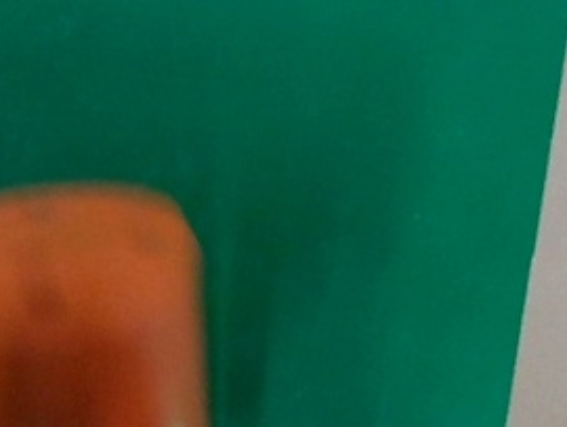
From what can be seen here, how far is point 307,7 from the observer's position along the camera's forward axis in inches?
6.14

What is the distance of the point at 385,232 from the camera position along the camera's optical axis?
0.170m

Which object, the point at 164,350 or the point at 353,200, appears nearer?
the point at 164,350

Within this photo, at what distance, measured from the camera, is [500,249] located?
0.587 feet

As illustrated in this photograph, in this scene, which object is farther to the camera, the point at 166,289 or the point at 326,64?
the point at 326,64

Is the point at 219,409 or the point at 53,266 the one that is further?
the point at 219,409

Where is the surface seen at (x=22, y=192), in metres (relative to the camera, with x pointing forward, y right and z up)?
(0.145, -0.048, 0.004)

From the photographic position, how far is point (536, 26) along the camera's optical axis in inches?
6.75

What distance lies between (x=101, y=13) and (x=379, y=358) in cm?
9.1

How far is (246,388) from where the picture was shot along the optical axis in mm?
167

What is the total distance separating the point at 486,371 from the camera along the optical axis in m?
0.185

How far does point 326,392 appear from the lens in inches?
6.86

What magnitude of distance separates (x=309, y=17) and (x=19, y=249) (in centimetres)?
7.4

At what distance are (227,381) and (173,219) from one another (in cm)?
4.1

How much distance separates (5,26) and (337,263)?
3.13 inches

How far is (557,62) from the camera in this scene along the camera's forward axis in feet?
0.572

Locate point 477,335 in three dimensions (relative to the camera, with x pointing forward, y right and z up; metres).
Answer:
(0.182, 0.040, -0.026)

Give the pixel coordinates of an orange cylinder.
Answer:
[57,402]
